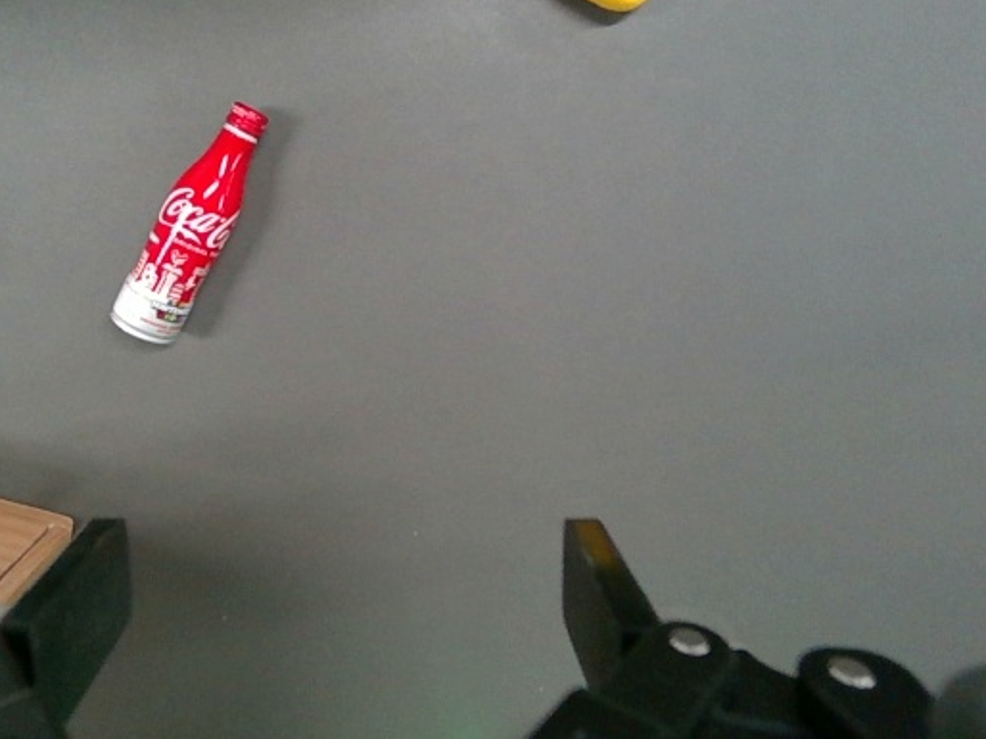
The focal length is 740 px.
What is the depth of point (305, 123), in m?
0.578
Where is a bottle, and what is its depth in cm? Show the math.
Location: (194, 221)
Edges: (136, 337), (254, 108)
Apparent span = sqrt((254 - 136)^2 + (337 - 108)^2) = 258 px
Real span ≈ 19.4 cm
Depth = focal length * real span / apparent span = 740 * 19.4 / 258 = 55.6 cm
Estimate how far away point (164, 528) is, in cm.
62.8
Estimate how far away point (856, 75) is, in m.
0.581
